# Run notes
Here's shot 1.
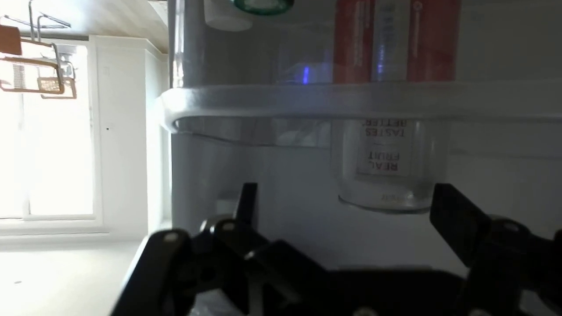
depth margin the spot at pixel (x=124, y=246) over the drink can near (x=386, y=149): 393.3 centimeters
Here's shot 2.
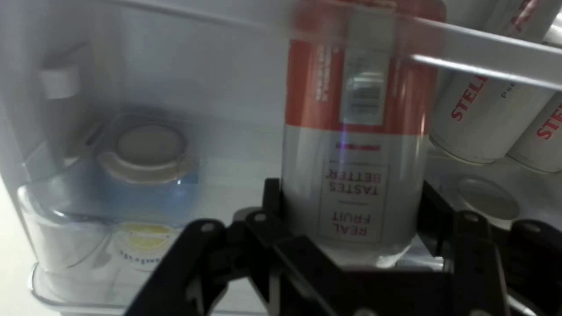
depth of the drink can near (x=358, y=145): 12.6 centimeters
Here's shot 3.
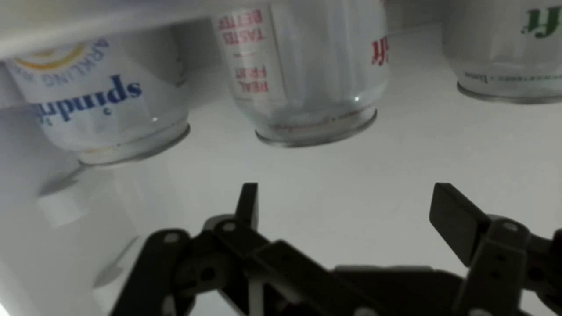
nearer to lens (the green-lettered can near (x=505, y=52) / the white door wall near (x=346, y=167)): The green-lettered can
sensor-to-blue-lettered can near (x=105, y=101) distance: 12.1 centimeters
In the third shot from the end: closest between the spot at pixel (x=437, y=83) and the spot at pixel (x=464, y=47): The spot at pixel (x=437, y=83)
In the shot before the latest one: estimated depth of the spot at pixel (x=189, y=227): 11.4 centimeters
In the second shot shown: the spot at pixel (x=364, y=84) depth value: 12.2 centimeters
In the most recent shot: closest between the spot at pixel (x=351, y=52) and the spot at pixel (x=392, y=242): The spot at pixel (x=351, y=52)
